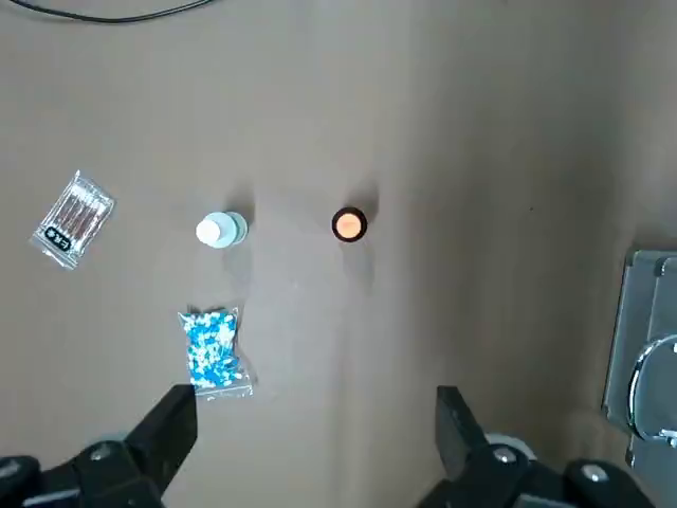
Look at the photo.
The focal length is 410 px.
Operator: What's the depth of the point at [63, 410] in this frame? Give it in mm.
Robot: From where the picture was taken, the point at [63, 410] is about 633 millimetres away.
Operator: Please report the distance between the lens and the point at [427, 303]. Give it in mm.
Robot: From the lens, the point at [427, 303] is about 587 millimetres away.
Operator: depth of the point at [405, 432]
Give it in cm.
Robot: From the viewpoint of this photo, the point at [405, 432] is 60.9 centimetres away.
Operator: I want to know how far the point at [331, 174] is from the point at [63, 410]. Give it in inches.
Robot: The direct distance between the point at [331, 174] and the point at [63, 410] works out to 21.7 inches.
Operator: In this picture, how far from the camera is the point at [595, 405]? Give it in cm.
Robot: Relative to the camera, the point at [595, 405] sits at a depth of 58.9 centimetres.
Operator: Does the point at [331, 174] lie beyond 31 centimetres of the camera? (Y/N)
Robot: Y
